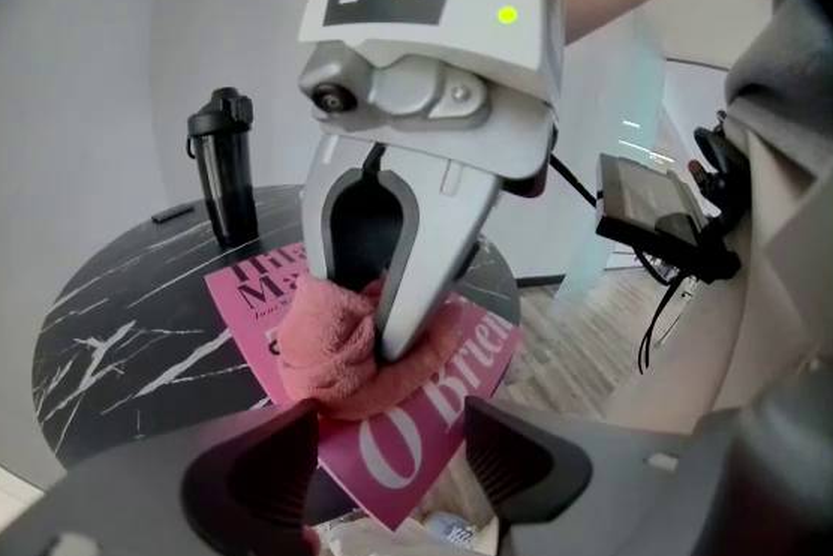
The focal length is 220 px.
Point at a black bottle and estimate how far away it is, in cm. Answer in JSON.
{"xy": [222, 170], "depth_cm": 24.0}
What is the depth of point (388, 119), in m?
0.076
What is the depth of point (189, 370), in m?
0.134
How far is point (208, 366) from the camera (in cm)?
14.1
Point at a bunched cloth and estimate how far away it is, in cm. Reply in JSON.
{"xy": [333, 349], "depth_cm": 9.3}
